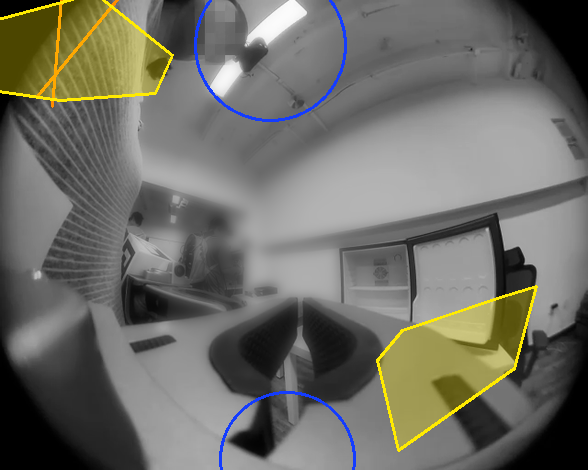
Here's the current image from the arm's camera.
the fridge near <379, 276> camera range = 86cm.
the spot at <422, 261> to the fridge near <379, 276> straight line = 40cm.
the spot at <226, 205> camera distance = 230cm.
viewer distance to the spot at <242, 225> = 268cm.
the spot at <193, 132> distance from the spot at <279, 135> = 168cm.
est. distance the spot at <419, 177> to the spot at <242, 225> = 282cm.
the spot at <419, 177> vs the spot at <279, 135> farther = The spot at <279, 135>.
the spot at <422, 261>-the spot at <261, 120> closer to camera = The spot at <422, 261>.
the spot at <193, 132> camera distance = 192cm.
